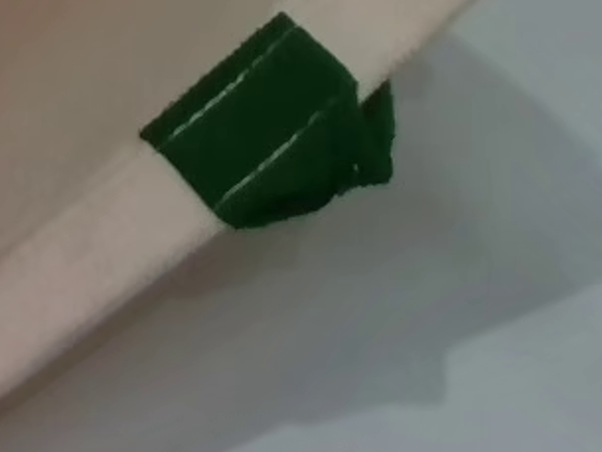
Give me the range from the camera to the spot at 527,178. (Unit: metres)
0.320 m
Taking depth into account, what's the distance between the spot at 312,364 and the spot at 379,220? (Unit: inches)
1.9 in
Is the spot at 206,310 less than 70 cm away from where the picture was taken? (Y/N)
Y
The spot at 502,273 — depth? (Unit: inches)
11.8 in
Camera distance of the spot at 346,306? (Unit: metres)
0.294 m
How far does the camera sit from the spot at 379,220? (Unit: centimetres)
31.2 cm
